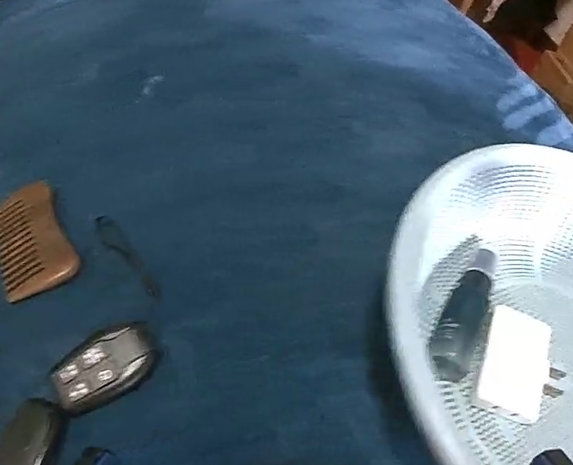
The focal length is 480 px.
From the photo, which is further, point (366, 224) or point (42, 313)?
point (366, 224)

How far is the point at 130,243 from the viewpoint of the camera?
29.7cm

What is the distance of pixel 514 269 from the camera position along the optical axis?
1.013 feet

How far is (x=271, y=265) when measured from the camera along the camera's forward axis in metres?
0.29

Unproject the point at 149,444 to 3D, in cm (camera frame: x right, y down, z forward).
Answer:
(-7.2, 10.5, 22.3)

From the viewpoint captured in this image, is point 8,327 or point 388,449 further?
point 8,327

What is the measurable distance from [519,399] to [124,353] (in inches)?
8.62

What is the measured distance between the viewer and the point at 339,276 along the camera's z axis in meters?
0.29

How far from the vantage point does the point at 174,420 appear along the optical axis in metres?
0.23

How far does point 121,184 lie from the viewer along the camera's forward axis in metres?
0.33

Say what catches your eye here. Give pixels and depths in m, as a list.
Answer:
- plush dark-blue blanket (253,146): 0.359 m

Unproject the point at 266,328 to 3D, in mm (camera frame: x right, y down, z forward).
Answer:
(-11, 53, 266)

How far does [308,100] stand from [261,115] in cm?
4.5

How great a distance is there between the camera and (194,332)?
0.26m

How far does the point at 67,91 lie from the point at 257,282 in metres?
0.26

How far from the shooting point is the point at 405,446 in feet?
0.75

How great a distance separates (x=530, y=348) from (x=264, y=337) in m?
0.16
